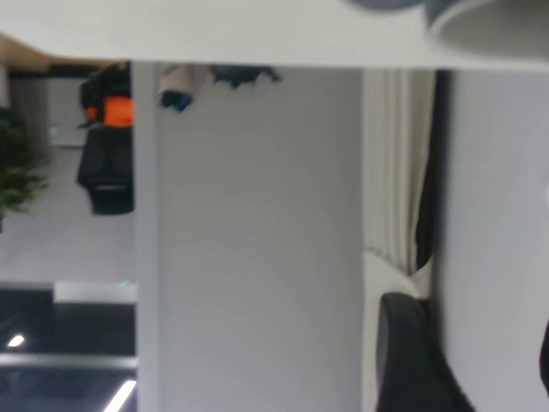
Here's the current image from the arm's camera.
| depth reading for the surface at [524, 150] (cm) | 76 |
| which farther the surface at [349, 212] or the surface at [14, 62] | surface at [14, 62] |
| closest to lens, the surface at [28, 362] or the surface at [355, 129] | surface at [355, 129] |
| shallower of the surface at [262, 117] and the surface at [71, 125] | surface at [262, 117] |
